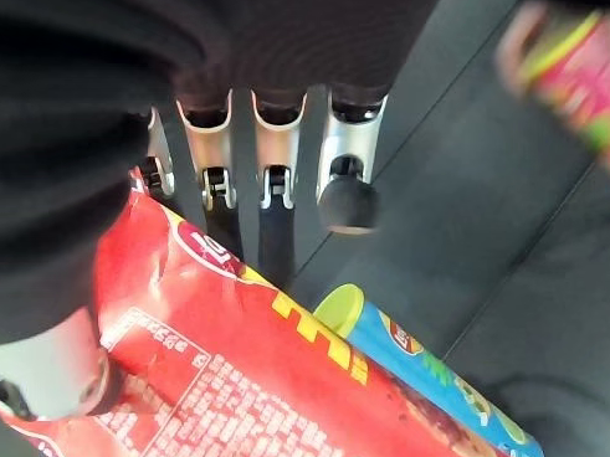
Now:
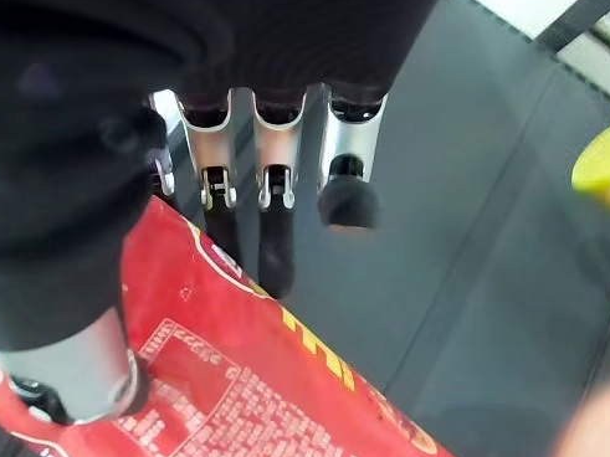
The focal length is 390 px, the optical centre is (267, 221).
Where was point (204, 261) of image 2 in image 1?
moved
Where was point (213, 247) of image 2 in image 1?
moved
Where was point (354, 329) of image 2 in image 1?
hidden
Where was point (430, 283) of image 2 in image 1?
[446, 59]
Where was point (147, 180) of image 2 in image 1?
on the gripper
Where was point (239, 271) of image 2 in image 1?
moved
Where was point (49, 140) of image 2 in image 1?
on the gripper
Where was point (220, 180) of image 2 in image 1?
on the gripper
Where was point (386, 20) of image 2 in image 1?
on the gripper
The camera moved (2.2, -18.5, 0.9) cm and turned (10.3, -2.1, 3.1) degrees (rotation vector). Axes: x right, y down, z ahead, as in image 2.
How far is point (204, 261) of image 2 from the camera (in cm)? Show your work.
Same point in image 1: it moved, so can't triangulate
Depth: about 12.4 cm
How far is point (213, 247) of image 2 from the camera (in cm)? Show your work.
Same point in image 1: it moved, so can't triangulate
Depth: about 12.9 cm
